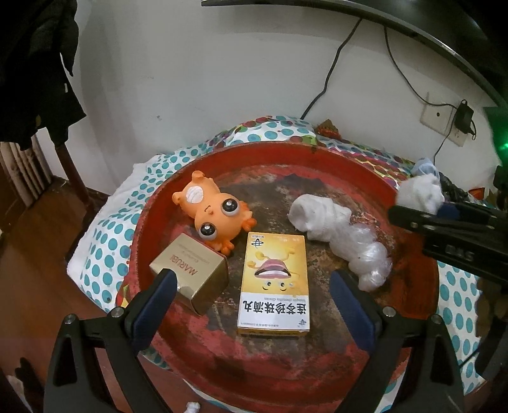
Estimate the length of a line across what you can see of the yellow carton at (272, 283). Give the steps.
True span ≈ 5.0 cm
Edge pixels: (241, 282), (308, 285)
Apparent span = √((308 − 241)² + (285 − 282)²) = 67 px
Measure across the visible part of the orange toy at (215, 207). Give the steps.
True span ≈ 4.6 cm
Edge pixels: (196, 230), (228, 193)
Apparent span = √((228 − 196)² + (230 − 193)²) = 49 px
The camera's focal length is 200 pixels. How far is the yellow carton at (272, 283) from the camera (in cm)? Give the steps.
Depth = focal length × true span / apparent span = 200 × 5.0 / 67 = 14.9 cm
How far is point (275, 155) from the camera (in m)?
0.292
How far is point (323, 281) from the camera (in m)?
0.170
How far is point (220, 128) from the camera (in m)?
0.499
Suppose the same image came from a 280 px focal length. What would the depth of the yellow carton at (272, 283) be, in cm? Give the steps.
Depth = focal length × true span / apparent span = 280 × 5.0 / 67 = 20.9 cm
